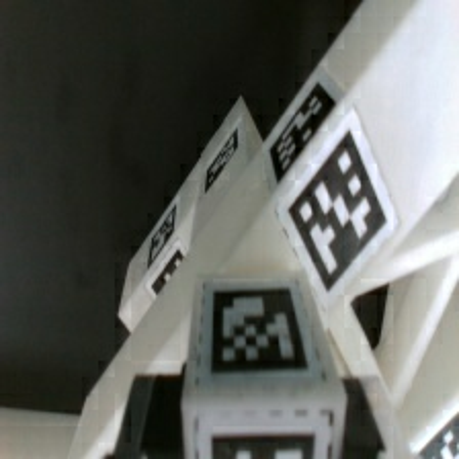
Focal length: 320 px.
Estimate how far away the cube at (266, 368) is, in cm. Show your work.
Real size: about 3.0 cm
Edges: (187, 368), (335, 368)
Size in the image = 335 - 187 = 148 px
Distance from the camera = focal length * real size / size in the image = 320 * 3.0 / 148 = 6.5 cm
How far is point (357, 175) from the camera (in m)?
0.09
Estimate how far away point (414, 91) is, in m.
0.09
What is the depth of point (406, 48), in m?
0.09
